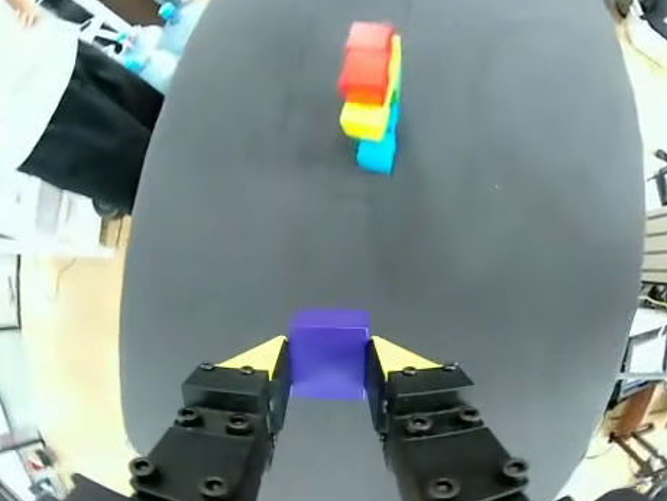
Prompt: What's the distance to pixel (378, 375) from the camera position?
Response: I'd say 9 centimeters.

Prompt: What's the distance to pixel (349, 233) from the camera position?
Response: I'd say 30 centimeters.

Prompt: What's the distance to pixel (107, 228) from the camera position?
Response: I'd say 132 centimeters.

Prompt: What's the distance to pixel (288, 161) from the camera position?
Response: I'd say 32 centimeters.

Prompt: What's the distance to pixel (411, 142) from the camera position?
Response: I'd say 29 centimeters.

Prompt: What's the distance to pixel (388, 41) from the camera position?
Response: I'd say 18 centimeters.

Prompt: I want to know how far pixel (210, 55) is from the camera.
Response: Its depth is about 36 centimeters.

